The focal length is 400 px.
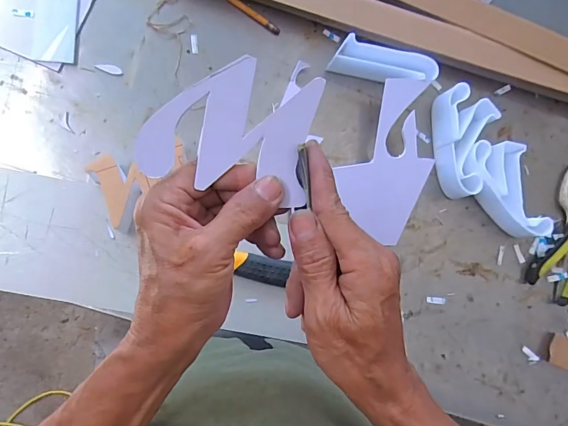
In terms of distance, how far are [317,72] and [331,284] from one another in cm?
37.0

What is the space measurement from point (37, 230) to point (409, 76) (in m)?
0.49

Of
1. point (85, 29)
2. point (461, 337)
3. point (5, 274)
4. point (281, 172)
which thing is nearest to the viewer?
point (281, 172)

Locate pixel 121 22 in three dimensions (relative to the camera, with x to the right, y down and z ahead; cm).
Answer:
(-20.5, -23.9, 48.6)

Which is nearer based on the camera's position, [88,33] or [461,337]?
[88,33]

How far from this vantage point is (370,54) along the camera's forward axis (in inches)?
20.11

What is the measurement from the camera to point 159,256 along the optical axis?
224 mm

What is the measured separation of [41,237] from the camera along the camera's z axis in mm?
445

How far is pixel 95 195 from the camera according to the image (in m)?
0.46

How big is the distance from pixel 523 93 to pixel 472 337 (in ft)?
1.10

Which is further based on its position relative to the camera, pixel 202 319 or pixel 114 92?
pixel 114 92

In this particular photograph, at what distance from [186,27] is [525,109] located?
46.9 cm

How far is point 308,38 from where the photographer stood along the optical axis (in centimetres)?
53.5

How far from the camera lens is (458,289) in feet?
1.77

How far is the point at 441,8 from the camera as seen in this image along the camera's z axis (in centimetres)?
55.7

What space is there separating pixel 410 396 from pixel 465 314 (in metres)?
0.33

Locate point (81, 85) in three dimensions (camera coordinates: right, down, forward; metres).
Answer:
(-0.249, -0.156, 0.471)

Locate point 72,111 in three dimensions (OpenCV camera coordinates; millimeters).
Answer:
(-258, -124, 468)

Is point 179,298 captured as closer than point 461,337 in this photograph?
Yes

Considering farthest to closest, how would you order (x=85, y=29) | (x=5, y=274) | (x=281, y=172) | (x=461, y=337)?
(x=461, y=337) → (x=85, y=29) → (x=5, y=274) → (x=281, y=172)

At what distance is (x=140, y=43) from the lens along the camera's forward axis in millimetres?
490

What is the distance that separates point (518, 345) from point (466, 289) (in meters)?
0.10

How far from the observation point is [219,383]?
305 mm
